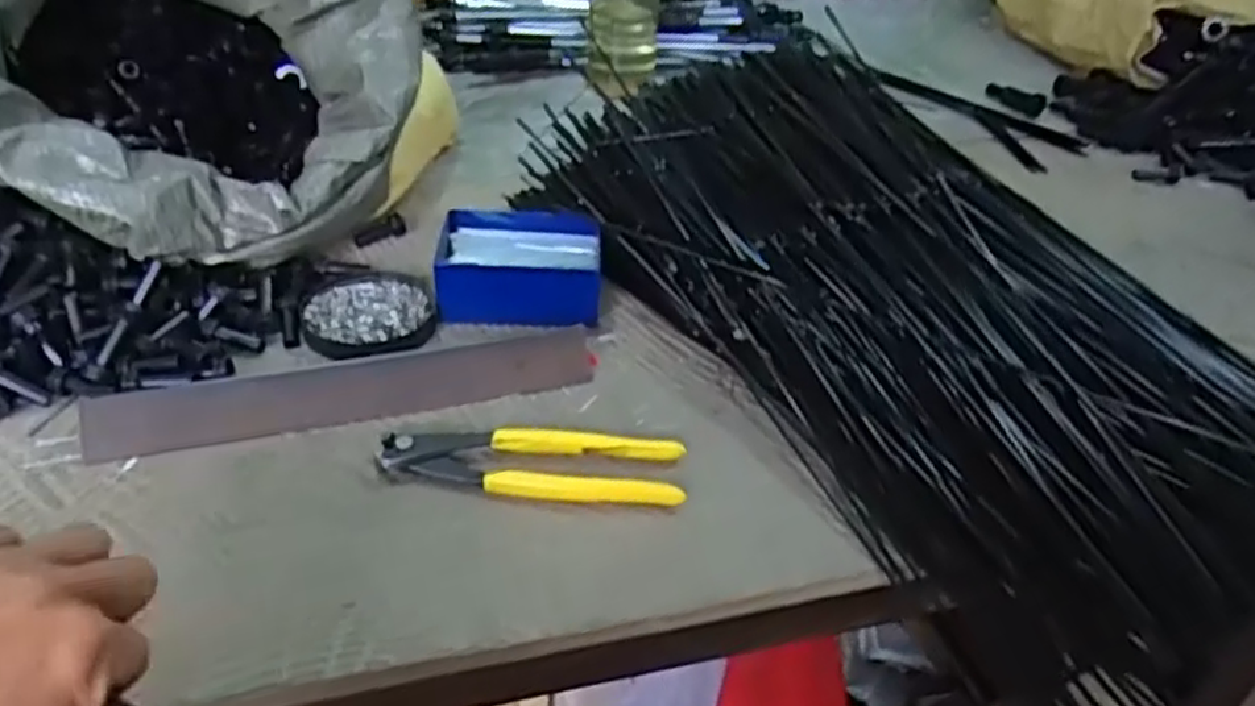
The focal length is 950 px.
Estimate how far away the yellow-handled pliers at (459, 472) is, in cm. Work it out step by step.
Edges: (380, 441), (684, 456)
Actual span parallel to the image plane ~ 16.5 cm
Span in the image = sqrt((684 - 380)**2 + (456 - 441)**2) = 304 px
Depth = focal length * actual span / span in the image = 950 * 16.5 / 304 = 51.6 cm
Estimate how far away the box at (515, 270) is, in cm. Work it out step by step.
Edges: (432, 268), (600, 268)
Actual span parallel to the image plane ~ 11.7 cm
Span in the image = 600 - 432 = 168 px
Depth = focal length * actual span / span in the image = 950 * 11.7 / 168 = 66.2 cm
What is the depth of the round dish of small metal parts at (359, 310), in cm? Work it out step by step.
Edges: (300, 324), (435, 305)
Actual span parallel to the image plane ~ 9.0 cm
Span in the image = sqrt((435 - 300)**2 + (324 - 305)**2) = 136 px
Depth = focal length * actual span / span in the image = 950 * 9.0 / 136 = 62.9 cm
